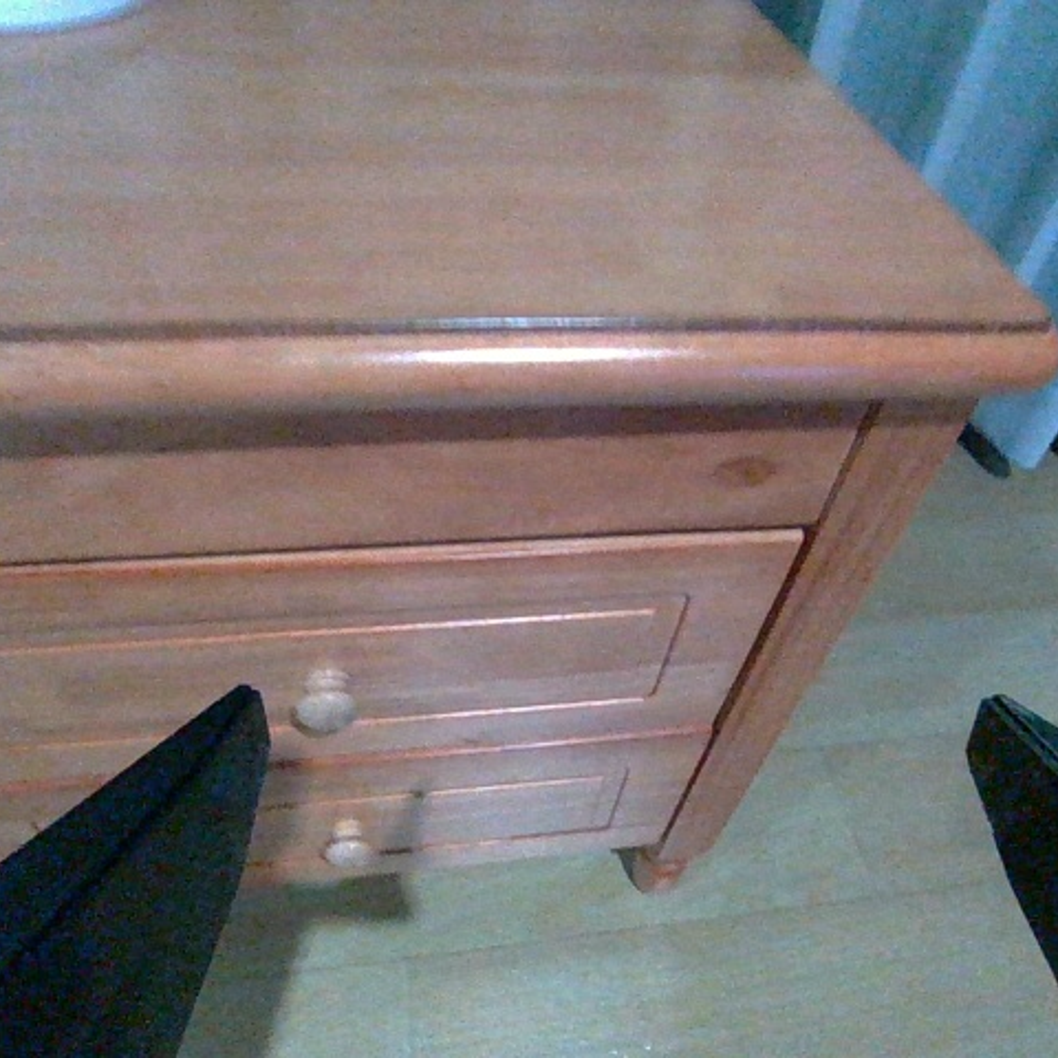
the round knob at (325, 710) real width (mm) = 23
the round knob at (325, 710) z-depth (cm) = 35.4
